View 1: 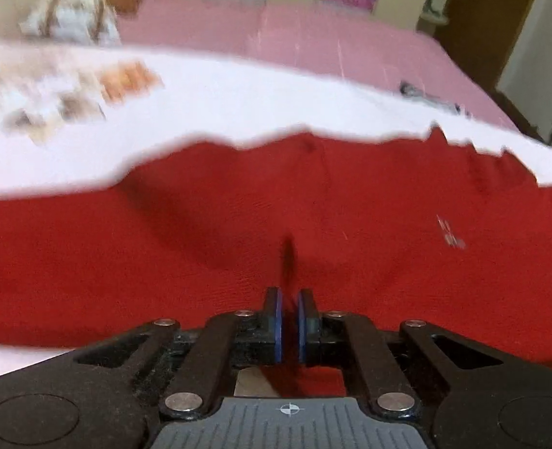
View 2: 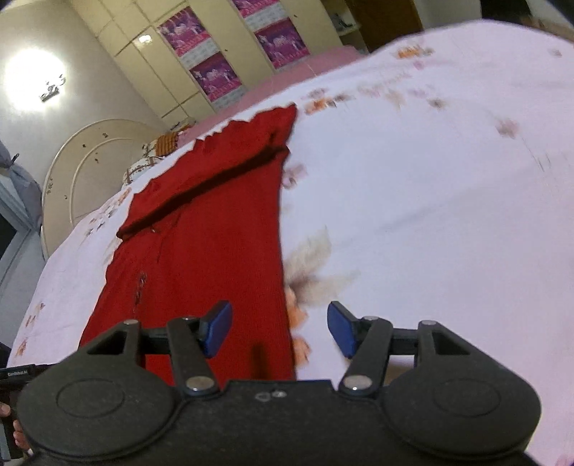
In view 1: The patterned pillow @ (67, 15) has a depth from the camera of 0.941 metres.
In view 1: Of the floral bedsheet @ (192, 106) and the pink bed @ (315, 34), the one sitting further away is the pink bed.
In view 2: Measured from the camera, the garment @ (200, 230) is 0.330 metres away.
